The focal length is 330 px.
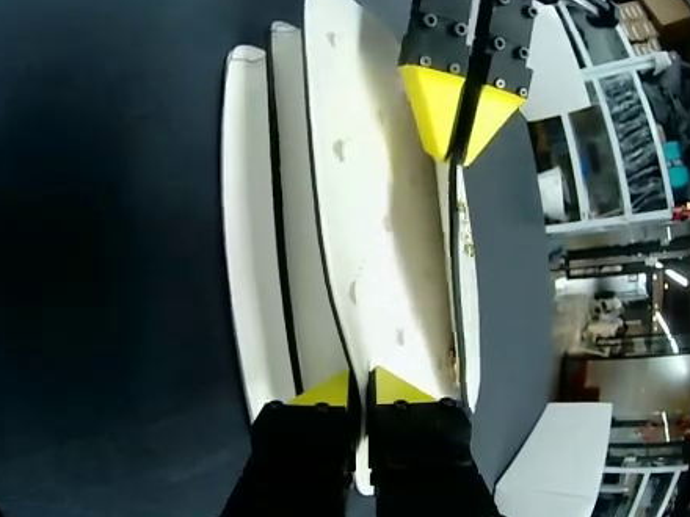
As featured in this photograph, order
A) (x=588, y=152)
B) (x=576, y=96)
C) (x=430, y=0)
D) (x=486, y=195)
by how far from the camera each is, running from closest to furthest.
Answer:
(x=430, y=0) < (x=486, y=195) < (x=576, y=96) < (x=588, y=152)

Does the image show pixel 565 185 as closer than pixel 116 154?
No

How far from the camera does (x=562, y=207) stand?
188.8 cm

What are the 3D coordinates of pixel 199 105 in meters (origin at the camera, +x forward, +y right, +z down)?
(0.127, -0.066, -0.067)

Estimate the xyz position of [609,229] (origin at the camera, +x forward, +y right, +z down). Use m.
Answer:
(1.761, 1.829, -0.181)

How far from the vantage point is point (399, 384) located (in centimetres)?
9.9

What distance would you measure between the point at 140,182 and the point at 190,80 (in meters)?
0.054

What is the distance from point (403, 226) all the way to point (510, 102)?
80 millimetres

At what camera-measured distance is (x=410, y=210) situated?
14.1cm

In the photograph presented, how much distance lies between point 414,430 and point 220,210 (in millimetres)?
112

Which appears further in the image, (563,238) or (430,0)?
(563,238)

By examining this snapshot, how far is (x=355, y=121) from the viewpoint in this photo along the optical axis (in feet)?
0.389

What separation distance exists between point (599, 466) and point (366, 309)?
474 millimetres

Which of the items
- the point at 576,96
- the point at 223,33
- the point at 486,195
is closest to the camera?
the point at 223,33

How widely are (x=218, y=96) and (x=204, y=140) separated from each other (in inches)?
0.96

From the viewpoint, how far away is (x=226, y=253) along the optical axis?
5.27 inches

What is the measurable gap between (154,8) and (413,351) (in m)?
0.202

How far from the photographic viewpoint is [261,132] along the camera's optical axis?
0.147 m

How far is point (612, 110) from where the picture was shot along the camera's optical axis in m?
1.676

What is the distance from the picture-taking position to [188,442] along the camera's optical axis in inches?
4.43

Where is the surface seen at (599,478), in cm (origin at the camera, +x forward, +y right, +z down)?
(26.3, 32.8, 29.8)

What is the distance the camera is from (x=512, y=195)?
1.357 ft
